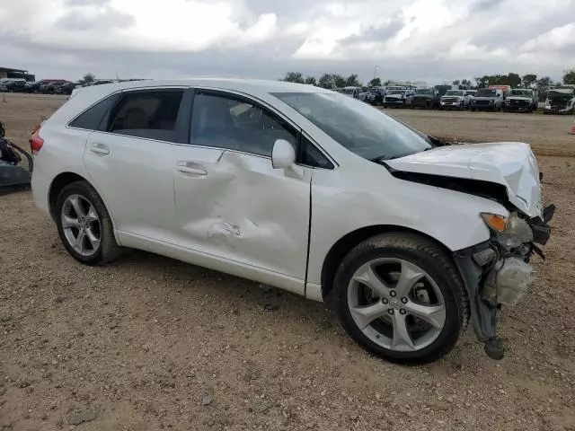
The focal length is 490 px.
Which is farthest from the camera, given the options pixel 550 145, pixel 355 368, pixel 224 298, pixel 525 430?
pixel 550 145

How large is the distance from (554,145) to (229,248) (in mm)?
12746

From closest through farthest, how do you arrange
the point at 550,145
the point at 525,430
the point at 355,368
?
the point at 525,430
the point at 355,368
the point at 550,145

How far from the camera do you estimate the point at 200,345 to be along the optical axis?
323 cm

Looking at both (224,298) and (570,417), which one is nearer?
(570,417)

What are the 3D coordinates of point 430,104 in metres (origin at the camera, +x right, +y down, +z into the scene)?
(10.52, -8.15, 36.22)

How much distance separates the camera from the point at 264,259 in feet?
10.8

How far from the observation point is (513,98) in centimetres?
3381

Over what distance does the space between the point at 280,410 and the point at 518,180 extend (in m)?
1.90

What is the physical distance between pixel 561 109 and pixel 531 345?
34.6 m

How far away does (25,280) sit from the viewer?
13.7 ft

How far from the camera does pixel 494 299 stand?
9.16ft

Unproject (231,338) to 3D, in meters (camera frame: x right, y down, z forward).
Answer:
(-0.38, 0.83, 3.32)

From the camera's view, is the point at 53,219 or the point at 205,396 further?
the point at 53,219

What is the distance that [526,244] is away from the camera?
10.2ft

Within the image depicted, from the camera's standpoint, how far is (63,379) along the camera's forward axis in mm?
2867

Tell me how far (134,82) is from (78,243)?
1505 millimetres

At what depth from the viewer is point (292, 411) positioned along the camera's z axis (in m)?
2.63

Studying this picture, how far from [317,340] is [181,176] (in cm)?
150

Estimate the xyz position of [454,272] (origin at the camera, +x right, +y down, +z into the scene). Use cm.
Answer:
(92, 32, 273)

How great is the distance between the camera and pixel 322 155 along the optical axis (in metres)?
3.10

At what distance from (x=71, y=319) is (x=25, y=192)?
14.3 ft

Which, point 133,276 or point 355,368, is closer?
point 355,368
